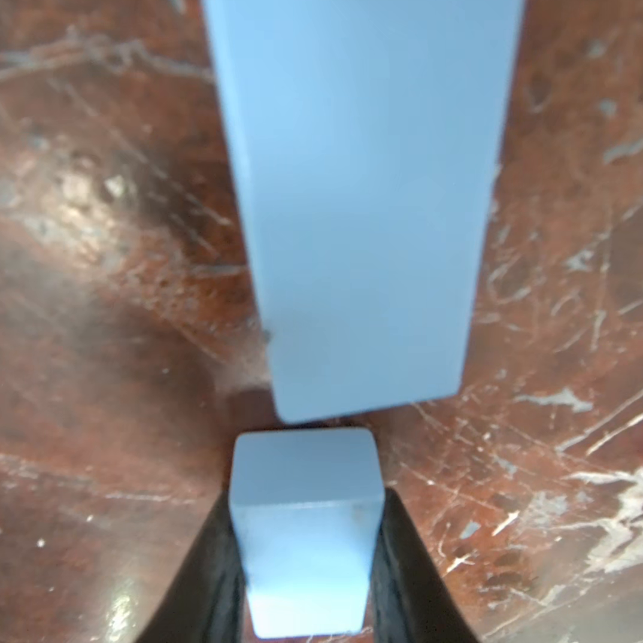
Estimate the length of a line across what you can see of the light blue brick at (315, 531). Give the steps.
True size ≈ 2.8 cm
Edges: (235, 537), (379, 527)
Size in the image = √((379 - 235)² + (537 - 527)²) = 144 px
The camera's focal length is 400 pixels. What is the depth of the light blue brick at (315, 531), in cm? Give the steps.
Depth = focal length · true size / size in the image = 400 · 2.8 / 144 = 7.8 cm
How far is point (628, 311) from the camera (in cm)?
8.1
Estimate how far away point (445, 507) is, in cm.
11.3
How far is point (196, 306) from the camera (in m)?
0.068
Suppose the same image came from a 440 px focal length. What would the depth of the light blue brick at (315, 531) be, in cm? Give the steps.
Depth = focal length · true size / size in the image = 440 · 2.8 / 144 = 8.6 cm
